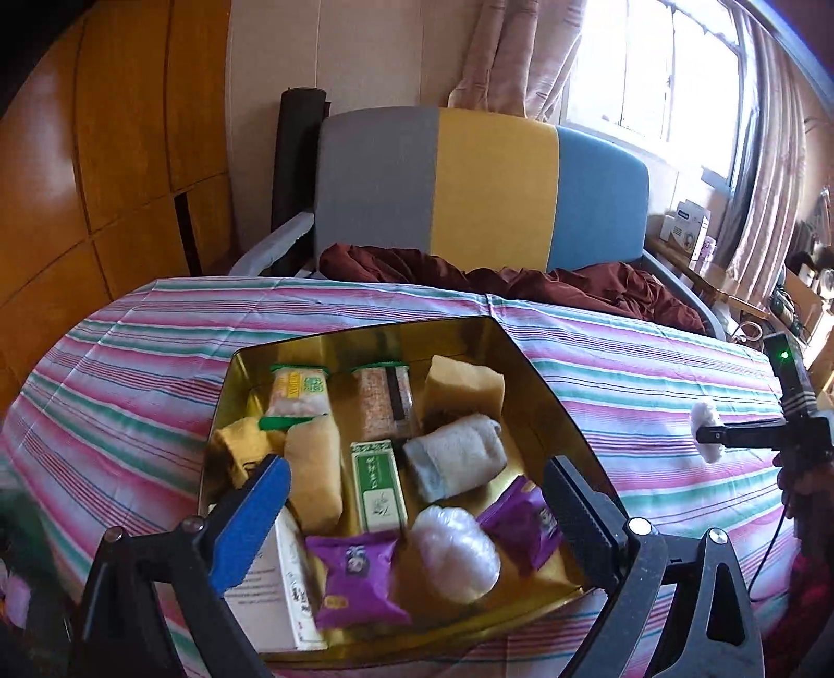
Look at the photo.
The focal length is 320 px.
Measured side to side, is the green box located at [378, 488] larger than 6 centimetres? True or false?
false
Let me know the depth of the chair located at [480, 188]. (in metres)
In camera coordinates, the chair located at [480, 188] has a depth of 0.83 metres.
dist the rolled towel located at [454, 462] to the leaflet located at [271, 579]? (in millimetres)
Going straight from the rolled towel located at [454, 462] to the leaflet located at [271, 579] covers 139 millimetres.
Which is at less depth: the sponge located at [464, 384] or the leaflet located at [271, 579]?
Of the leaflet located at [271, 579] and the sponge located at [464, 384], the one nearer the lens is the leaflet.
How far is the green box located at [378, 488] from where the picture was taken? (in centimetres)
The z-distance from the camera to the green box located at [378, 488] is 20 centimetres.
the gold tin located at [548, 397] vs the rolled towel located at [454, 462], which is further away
Of the gold tin located at [548, 397] and the rolled towel located at [454, 462], the more remote from the camera is the gold tin.
